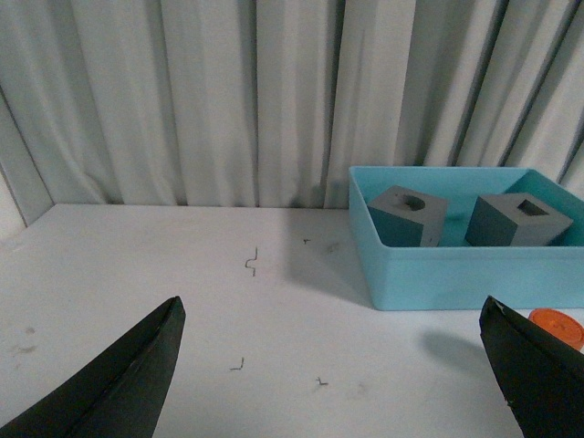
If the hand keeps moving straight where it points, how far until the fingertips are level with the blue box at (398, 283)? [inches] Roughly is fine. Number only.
10
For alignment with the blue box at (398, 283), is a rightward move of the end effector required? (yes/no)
Yes
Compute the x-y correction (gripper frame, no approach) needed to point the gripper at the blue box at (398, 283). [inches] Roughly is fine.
5 right and 8 down
